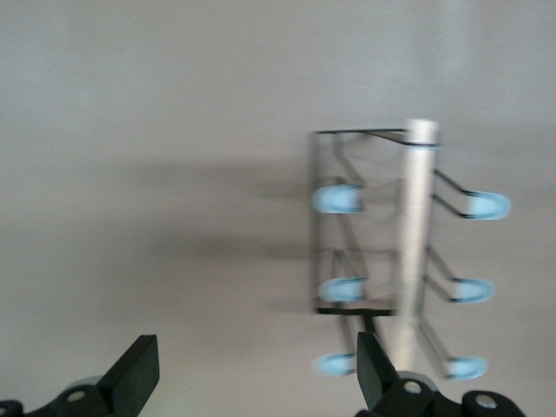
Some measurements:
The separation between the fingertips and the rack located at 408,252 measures 29.1 cm.
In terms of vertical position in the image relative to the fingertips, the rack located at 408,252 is further up.
